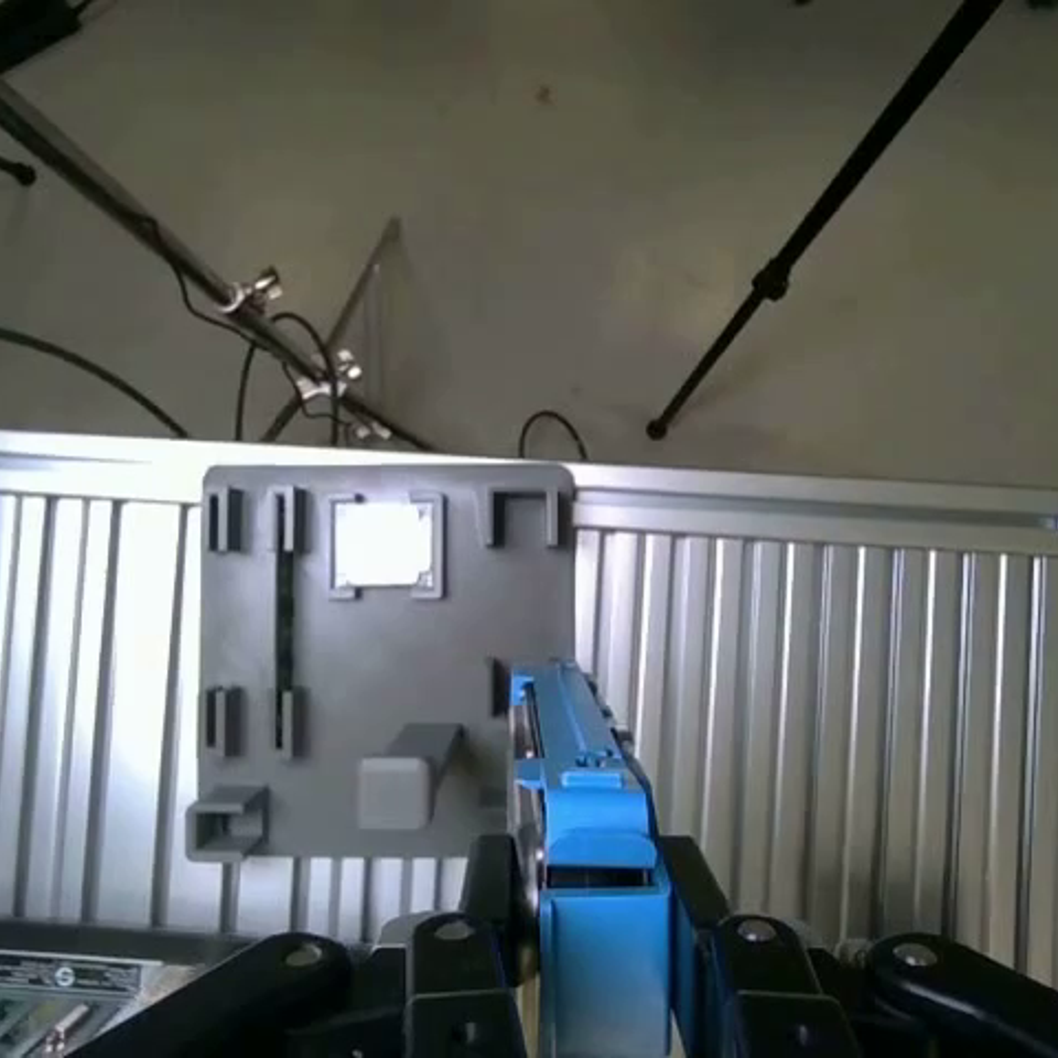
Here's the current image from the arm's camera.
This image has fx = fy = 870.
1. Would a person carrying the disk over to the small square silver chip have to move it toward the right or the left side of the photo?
Left
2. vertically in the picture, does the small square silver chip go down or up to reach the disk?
Down
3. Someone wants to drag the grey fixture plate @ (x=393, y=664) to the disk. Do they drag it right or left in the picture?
Right
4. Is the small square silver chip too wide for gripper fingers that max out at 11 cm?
No
